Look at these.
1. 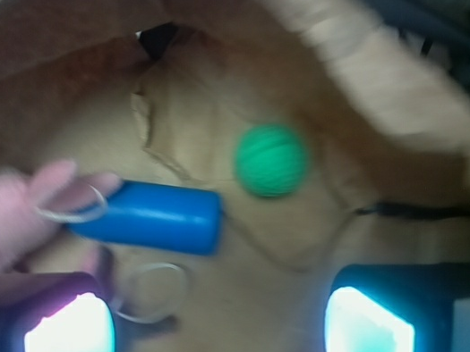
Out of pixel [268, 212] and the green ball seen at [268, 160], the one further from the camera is pixel [268, 212].
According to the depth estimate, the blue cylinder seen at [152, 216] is 13.2 cm from the camera.
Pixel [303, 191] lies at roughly 17.0 cm from the camera.
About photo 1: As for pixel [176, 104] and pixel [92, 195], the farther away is pixel [176, 104].
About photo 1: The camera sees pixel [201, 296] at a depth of 16.0 cm.
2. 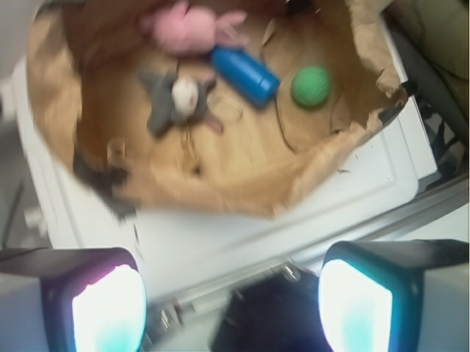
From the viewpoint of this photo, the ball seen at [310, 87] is 24.4 cm away.
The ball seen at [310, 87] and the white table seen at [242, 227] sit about 16.5 cm from each other.
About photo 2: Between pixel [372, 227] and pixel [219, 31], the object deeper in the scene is pixel [372, 227].
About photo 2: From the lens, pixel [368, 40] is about 17.2 cm away.
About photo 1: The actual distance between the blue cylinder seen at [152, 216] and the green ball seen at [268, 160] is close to 6.0 cm.
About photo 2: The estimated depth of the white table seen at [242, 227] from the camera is 26.8 cm.
